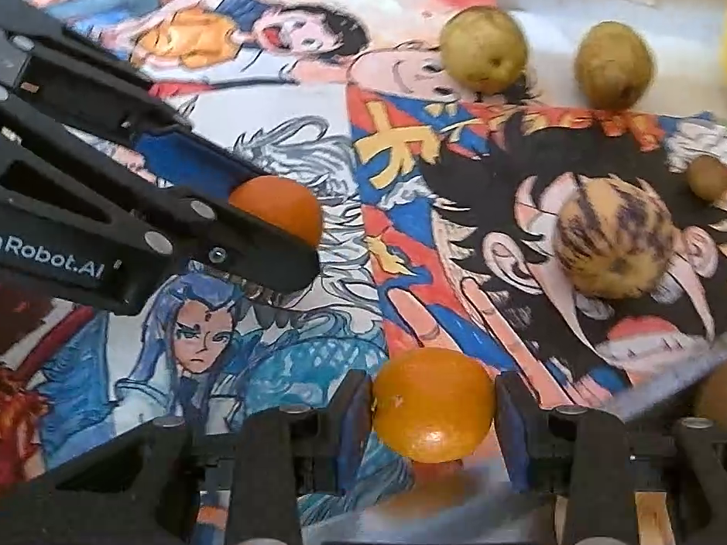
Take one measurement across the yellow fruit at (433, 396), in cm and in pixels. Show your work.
Actual size: about 2.9 cm
Edges: (433, 347), (433, 463)
Apparent size = 463 - 347 = 116 px
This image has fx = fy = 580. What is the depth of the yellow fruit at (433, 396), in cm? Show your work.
Depth = focal length * actual size / apparent size = 580 * 2.9 / 116 = 14.5 cm
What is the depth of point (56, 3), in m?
0.33
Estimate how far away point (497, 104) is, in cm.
34.0
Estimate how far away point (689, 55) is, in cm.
44.8
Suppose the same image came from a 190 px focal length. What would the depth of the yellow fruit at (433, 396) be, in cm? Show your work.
Depth = focal length * actual size / apparent size = 190 * 2.9 / 116 = 4.8 cm
